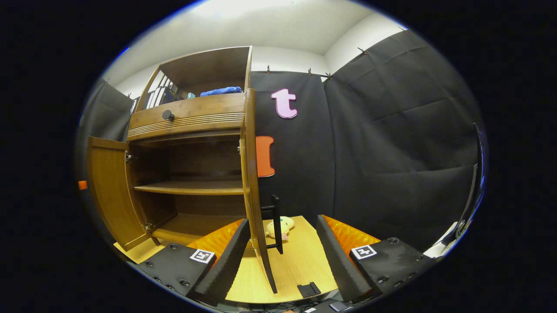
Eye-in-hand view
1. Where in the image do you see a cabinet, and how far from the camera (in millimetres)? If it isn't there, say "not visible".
(187, 117), 387 mm
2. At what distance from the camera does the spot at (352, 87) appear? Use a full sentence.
Measured from the camera, the spot at (352, 87) is 807 mm away.
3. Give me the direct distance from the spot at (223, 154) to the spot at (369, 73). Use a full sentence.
The straight-line distance between the spot at (223, 154) and the spot at (369, 73) is 1163 mm.
